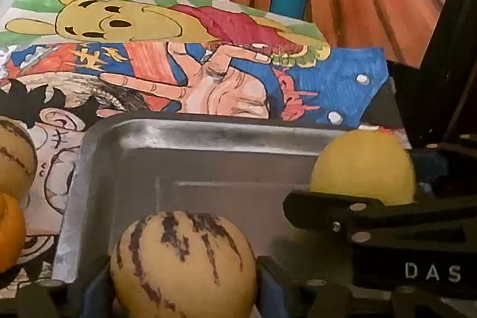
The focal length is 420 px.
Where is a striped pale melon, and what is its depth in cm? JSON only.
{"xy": [184, 277], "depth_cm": 11.9}
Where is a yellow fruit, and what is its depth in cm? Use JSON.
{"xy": [362, 162], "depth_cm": 18.4}
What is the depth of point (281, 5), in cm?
71.3
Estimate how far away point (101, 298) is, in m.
0.117
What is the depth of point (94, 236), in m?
0.181
